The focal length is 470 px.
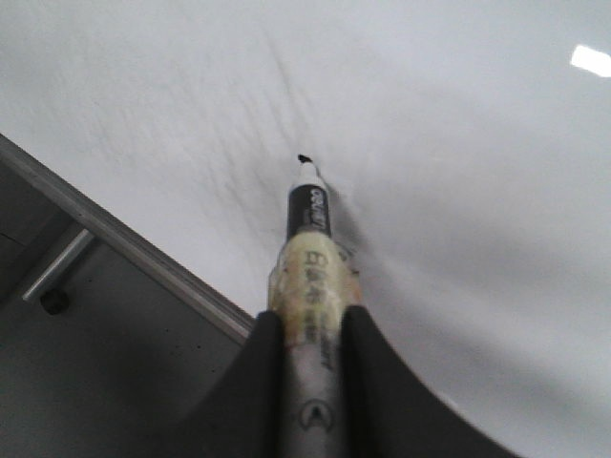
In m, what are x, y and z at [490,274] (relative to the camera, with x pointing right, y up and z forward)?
(0.060, -0.018, 0.155)

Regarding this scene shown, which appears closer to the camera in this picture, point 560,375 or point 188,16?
point 560,375

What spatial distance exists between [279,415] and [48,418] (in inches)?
48.34

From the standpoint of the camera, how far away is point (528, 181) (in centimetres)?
13.8

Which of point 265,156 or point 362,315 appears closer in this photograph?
point 362,315

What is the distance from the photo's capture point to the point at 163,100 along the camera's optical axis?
207 mm

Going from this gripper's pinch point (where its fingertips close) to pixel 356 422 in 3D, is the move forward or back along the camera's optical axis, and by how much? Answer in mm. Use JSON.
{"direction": "back", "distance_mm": 34}

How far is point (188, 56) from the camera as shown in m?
0.190

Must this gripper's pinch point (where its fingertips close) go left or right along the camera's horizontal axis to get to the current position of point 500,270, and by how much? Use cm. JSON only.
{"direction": "right", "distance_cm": 6.2}

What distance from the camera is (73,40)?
22.4 centimetres

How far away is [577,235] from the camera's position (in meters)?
0.136

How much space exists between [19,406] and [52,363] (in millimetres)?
118

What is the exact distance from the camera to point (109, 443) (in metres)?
1.039

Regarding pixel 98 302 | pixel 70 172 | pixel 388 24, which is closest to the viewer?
pixel 388 24

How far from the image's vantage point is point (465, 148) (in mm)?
144

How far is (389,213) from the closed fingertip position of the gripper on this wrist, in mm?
66

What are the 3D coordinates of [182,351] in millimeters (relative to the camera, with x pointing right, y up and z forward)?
(-289, -302, 1071)

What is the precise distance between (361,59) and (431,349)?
0.109 meters

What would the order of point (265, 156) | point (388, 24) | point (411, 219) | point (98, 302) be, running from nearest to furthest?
1. point (388, 24)
2. point (411, 219)
3. point (265, 156)
4. point (98, 302)

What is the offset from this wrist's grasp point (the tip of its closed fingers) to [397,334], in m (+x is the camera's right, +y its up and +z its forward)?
(0.034, -0.014, 0.068)

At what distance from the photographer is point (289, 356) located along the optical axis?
0.333 ft

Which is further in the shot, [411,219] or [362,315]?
[411,219]

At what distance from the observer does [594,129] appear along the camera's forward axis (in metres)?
0.124

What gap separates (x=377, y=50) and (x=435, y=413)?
11.2cm

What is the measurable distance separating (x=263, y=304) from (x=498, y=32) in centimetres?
14.9

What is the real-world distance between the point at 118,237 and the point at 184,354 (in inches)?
34.43

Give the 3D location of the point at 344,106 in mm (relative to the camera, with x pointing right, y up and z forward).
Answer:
(12, 39, 161)
